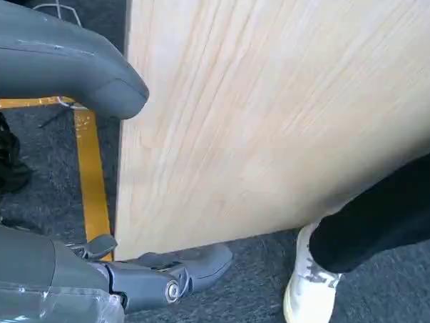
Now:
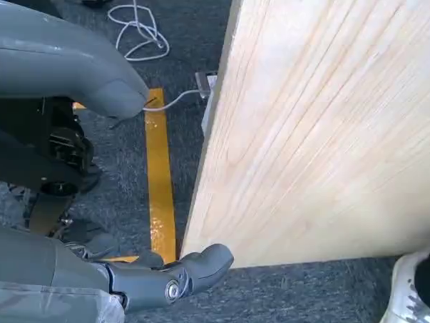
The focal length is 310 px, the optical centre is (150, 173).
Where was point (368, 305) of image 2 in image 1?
[279, 271]
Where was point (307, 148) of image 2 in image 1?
[207, 131]
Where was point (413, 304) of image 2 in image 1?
[311, 264]
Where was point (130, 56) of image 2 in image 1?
hidden
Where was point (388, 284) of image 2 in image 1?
[294, 251]
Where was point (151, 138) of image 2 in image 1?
[81, 136]
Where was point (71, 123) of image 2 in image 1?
out of view
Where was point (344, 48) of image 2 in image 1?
[218, 45]
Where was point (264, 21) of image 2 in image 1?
[151, 22]
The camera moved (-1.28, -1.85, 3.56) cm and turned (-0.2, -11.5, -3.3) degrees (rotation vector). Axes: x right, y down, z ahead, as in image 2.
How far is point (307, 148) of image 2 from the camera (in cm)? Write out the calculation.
Same point in image 1: (207, 131)
Lens distortion: small
Corrected for the turn = (207, 131) rotated by (0.2, 11.5, 3.3) degrees = (277, 133)
Disparity in x = 277 - 307 = -30 px
Pixels from centre = 277 - 150 = 127 px
Depth = (focal length * move right - pixels from centre * move ahead) / disparity = (310 * (-1.28) - 127 * 3.56) / (-30) = (-396.8 - 452.12) / (-30) = -848.92 / (-30) = 28.3 cm
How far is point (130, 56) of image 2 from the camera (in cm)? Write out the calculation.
Same point in image 1: hidden, so can't triangulate
Depth by eye ~ 101.6 cm
